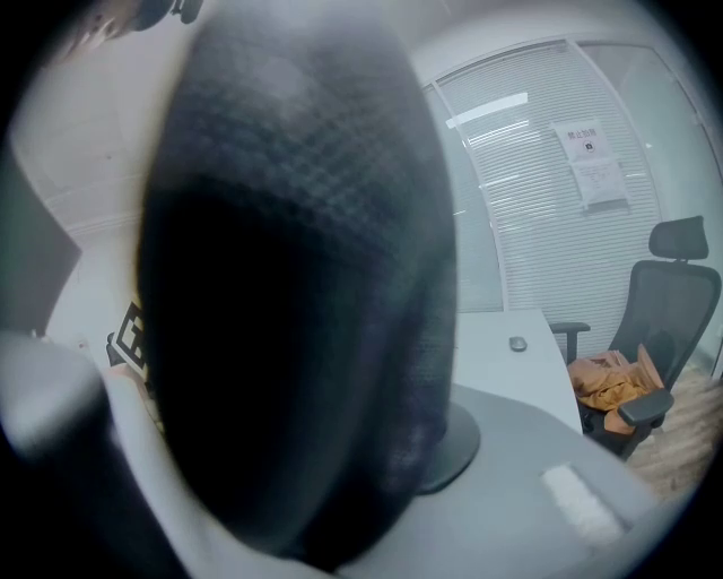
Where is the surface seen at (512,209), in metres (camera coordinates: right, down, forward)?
(0.801, -0.414, 0.696)

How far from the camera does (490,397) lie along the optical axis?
1.121ft

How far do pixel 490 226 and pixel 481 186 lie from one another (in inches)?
9.53

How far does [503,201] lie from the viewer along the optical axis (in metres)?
0.717

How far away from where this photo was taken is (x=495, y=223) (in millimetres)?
776

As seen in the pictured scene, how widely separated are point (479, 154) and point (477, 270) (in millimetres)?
695

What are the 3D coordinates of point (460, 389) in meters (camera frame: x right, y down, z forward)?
(0.285, 0.301, 0.415)

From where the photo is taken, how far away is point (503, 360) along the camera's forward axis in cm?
45.7

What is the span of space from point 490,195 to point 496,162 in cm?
19.8

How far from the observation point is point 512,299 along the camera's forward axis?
0.784 m

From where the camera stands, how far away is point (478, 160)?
738 millimetres

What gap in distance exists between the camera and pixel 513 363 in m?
0.419

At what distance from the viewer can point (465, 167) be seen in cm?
80.2

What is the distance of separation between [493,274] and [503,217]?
0.323m

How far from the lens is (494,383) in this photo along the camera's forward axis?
0.381m

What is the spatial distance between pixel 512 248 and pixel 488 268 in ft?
0.577

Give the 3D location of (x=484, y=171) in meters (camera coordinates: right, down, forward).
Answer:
(0.689, -0.658, 0.740)
